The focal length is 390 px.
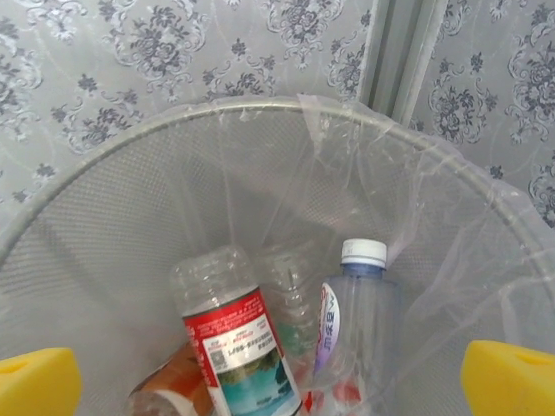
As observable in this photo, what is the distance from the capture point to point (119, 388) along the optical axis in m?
0.267

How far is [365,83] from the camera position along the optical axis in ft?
1.251

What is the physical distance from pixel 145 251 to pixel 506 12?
0.289m

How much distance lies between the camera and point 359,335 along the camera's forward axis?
260 mm

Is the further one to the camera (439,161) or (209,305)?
(209,305)

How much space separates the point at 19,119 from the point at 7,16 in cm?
7.2

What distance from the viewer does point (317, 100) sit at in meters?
0.252

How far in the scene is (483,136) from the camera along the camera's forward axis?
313mm

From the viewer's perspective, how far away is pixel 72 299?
213mm

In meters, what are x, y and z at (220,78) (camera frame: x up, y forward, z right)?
(0.106, 0.319, -0.047)

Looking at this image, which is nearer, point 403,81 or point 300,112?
point 300,112

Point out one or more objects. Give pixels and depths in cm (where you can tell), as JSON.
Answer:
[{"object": "red-labelled bottle", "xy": [234, 355], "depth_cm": 26.3}, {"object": "white-capped clear bottle", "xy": [357, 335]}]

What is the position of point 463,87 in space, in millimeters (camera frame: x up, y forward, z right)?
(96, 316, 148)

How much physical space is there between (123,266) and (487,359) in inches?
8.62

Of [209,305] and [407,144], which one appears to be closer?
[407,144]

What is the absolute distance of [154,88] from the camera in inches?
11.84

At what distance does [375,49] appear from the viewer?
1.157 feet

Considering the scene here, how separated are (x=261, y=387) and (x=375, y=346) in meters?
0.082
